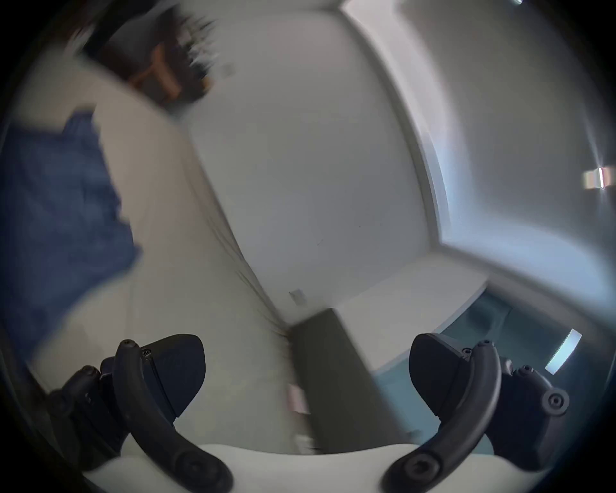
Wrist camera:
By my estimate, the spot at (331, 229) is 5.1ft from the camera.
The Euclidean distance from the spot at (265, 327) to the spot at (340, 344) measures 1.9ft.
Out of the spot at (214, 388) and the spot at (393, 320), the one further from the camera is the spot at (393, 320).
The actual distance between the spot at (393, 320) and the spot at (223, 177) is close to 5.8ft.
The depth of the spot at (342, 266) is 5.5ft.
